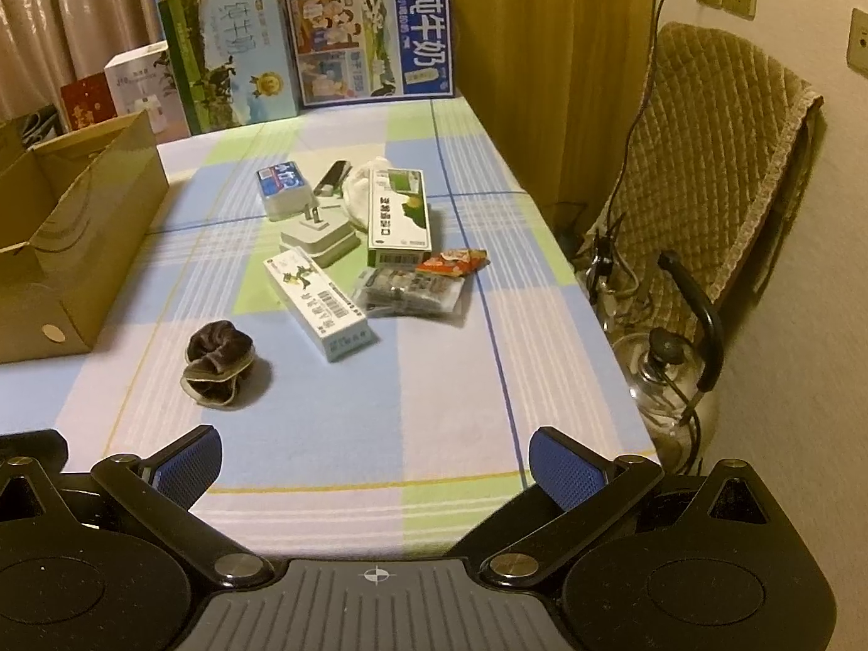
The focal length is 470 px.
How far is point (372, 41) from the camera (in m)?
0.718
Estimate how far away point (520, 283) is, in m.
0.411
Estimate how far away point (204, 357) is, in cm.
32.6
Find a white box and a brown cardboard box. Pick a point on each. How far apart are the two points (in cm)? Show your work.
White box: pixel (326, 315), depth ≈ 36.3 cm
Brown cardboard box: pixel (26, 275), depth ≈ 32.6 cm
Difference in the image plane ≈ 26.7 cm
Depth difference = 36.3 - 32.6 = 3.7 cm
Distance = √(difference in the image plane² + depth difference²) = √(26.7² + 3.7²) = 27.0 cm
